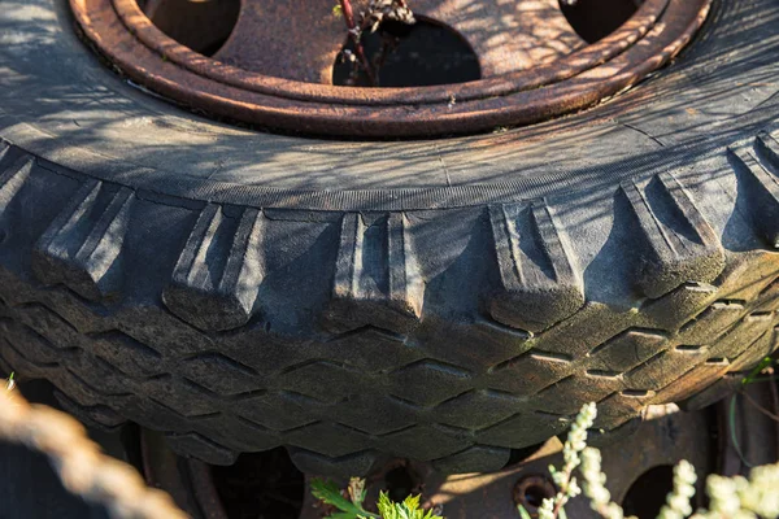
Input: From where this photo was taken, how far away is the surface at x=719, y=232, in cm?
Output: 90.0 cm.
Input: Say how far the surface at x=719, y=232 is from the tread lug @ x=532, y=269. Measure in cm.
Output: Roughly 14.3 cm in a straight line.
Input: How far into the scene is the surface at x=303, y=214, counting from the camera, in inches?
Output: Roughly 35.6 in from the viewpoint.
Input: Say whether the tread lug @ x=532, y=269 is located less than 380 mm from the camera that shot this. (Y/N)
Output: N
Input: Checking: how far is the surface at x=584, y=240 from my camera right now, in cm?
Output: Depth: 89.2 cm.
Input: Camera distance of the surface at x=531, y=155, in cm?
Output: 94.6 cm.
